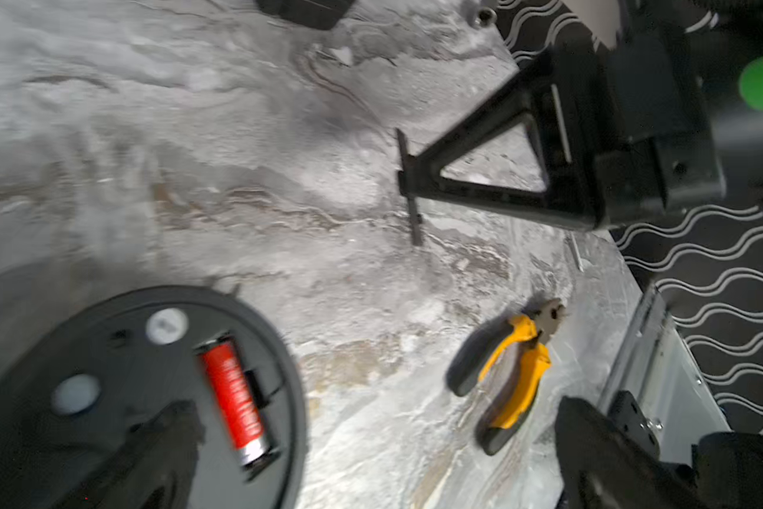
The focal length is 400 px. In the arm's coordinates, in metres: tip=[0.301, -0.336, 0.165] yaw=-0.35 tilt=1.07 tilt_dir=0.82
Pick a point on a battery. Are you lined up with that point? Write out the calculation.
Battery: at (237, 395)
Where the gripper would land if lowered vertically: (244, 422)
Offset right in the picture ~ -0.005 m
Offset up in the picture ~ 0.010 m
Picture right, in the arm's axes = (cos(yaw), sin(yaw)) = (cos(-0.35), sin(-0.35)) = (0.939, -0.343)
Picture up, in the arm's axes = (-sin(yaw), cos(yaw)) = (0.343, 0.939)
Move = offset right * picture right + offset up * picture up = -0.005 * (0.939, -0.343) + 0.010 * (0.343, 0.939) = (-0.001, 0.011) m
New position = tip + move = (0.301, -0.336) + (-0.001, 0.011) = (0.300, -0.325) m
Distance to move = sqrt((-0.001)**2 + 0.011**2) = 0.011 m
Lined up (within 0.02 m)? 0.011 < 0.02, so yes
